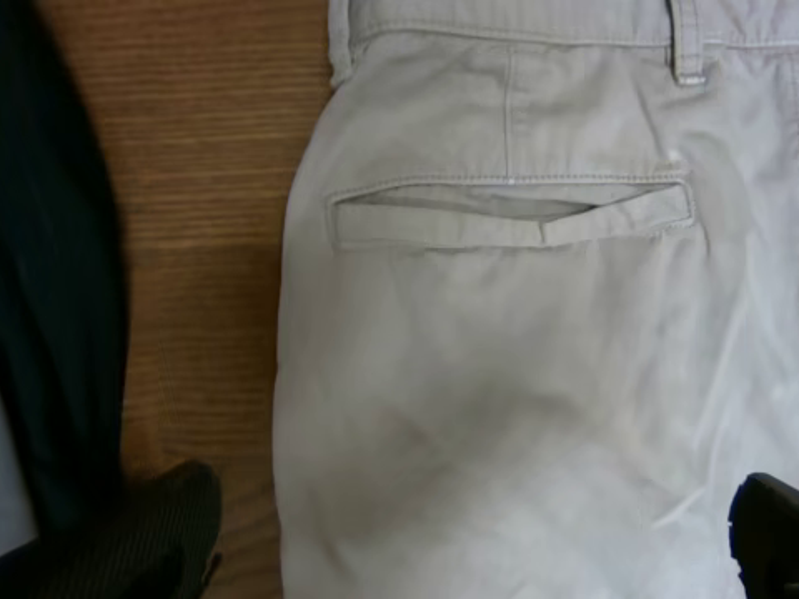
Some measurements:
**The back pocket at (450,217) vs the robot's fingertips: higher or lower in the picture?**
higher

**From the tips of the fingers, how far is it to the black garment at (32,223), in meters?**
0.191

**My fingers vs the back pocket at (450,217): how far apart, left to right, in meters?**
left 0.012

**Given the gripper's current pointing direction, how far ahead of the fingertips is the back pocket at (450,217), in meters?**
0.150

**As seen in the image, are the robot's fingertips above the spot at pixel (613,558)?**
yes

